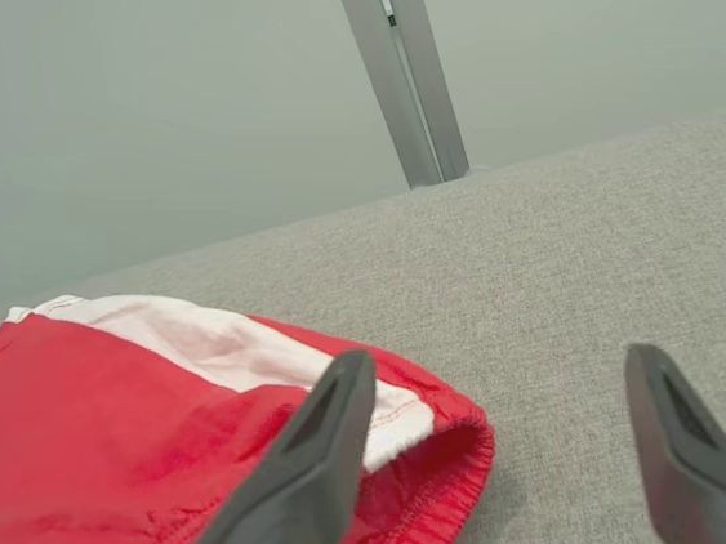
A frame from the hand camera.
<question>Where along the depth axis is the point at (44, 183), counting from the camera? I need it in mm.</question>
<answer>I'd estimate 759 millimetres.</answer>
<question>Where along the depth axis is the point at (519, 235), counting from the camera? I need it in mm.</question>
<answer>I'd estimate 309 millimetres.</answer>
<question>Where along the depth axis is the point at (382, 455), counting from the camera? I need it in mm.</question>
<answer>I'd estimate 161 millimetres.</answer>
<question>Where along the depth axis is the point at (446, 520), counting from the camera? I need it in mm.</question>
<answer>I'd estimate 165 millimetres.</answer>
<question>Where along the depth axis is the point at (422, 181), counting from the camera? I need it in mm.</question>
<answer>I'd estimate 719 millimetres.</answer>
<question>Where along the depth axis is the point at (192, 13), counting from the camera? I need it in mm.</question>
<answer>I'd estimate 650 millimetres.</answer>
